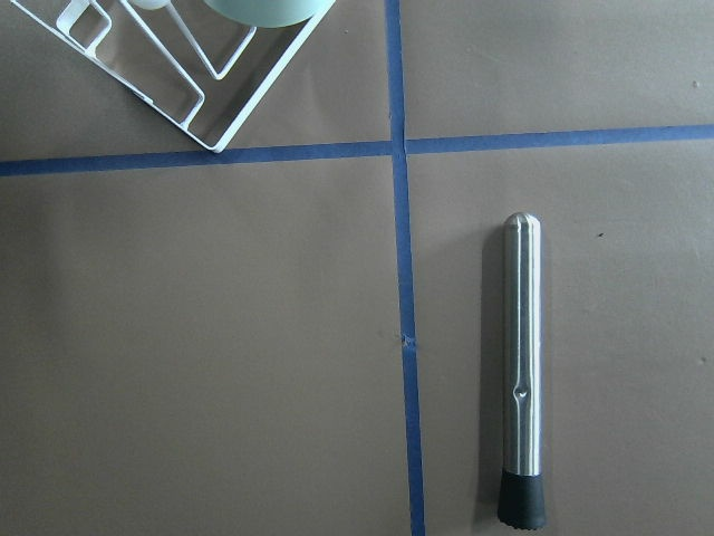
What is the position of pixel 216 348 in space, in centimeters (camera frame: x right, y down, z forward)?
(-9.7, 5.4, 35.8)

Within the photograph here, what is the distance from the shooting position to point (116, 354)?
0.357 metres

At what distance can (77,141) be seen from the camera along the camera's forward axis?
349mm

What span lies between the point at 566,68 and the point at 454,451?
275mm

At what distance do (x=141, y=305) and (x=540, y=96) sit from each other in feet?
1.010

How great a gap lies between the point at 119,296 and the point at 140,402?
0.245 feet

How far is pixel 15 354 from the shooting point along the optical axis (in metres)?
0.355

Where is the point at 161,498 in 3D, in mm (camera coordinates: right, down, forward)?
(-137, 159, 362)

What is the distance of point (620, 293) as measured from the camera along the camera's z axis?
1.186 ft

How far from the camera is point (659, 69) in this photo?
35.4 cm

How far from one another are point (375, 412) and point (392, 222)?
0.132 meters

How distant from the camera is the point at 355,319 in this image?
35.9cm

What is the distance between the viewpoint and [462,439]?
0.364 meters

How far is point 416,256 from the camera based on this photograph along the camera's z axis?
14.09 inches

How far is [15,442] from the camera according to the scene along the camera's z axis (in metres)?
0.358

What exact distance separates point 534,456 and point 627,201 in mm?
185

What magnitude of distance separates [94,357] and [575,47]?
0.391 meters

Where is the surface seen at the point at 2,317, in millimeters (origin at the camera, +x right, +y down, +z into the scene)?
(-243, 32, 354)
